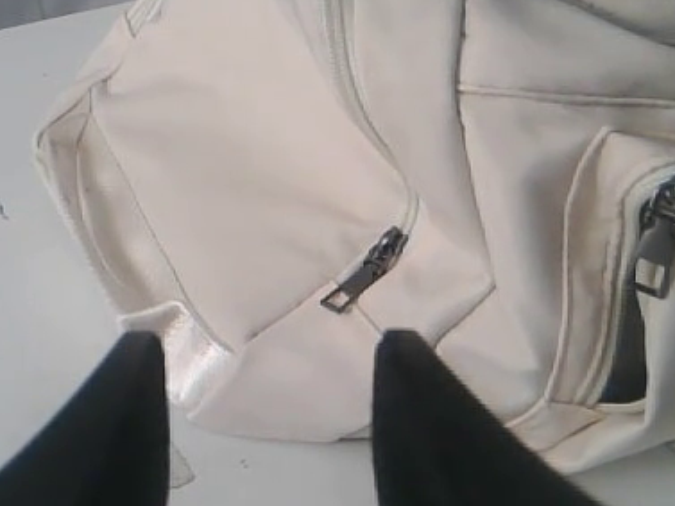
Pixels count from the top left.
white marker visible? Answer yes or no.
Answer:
No.
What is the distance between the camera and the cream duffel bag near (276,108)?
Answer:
0.33 m from the camera.
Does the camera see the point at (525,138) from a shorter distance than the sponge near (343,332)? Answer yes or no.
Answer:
There isn't a sponge in this view.
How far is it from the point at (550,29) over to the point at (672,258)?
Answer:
I'd say 0.07 m.
